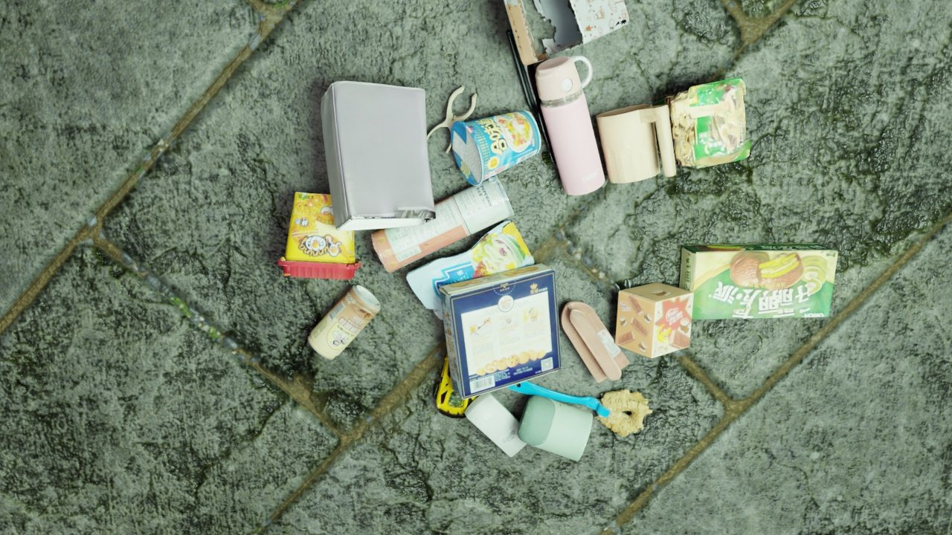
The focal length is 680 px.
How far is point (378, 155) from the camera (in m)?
0.927
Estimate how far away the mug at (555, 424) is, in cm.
113.3
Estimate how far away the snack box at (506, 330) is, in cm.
108.1
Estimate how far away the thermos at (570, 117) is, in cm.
101.1
